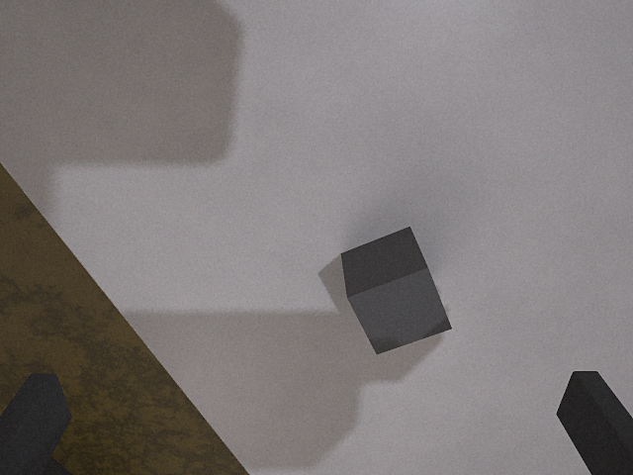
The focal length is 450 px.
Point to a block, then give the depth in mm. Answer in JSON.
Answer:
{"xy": [393, 291], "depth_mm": 127}

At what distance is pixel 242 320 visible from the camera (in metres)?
0.162

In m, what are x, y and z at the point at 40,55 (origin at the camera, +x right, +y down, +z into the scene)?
(-0.071, -0.047, 0.117)

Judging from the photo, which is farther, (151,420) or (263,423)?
(151,420)

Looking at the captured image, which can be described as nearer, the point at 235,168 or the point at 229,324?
the point at 235,168

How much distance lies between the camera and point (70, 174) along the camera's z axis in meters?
0.133

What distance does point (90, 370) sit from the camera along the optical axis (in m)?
1.018

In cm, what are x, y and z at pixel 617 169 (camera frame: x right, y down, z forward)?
(9.1, -2.0, 13.7)

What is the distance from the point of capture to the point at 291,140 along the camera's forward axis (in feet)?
0.426

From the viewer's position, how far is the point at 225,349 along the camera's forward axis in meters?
0.168

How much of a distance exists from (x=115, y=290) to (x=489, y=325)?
133 mm

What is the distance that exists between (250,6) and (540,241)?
0.372ft

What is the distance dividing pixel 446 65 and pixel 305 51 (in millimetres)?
38

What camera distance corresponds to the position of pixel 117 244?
0.145 meters

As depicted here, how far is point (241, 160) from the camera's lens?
0.435 ft

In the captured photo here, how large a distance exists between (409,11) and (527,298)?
4.11 inches

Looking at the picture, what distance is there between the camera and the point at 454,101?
0.126 m

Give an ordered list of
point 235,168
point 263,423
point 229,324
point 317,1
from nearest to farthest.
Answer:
1. point 317,1
2. point 235,168
3. point 229,324
4. point 263,423
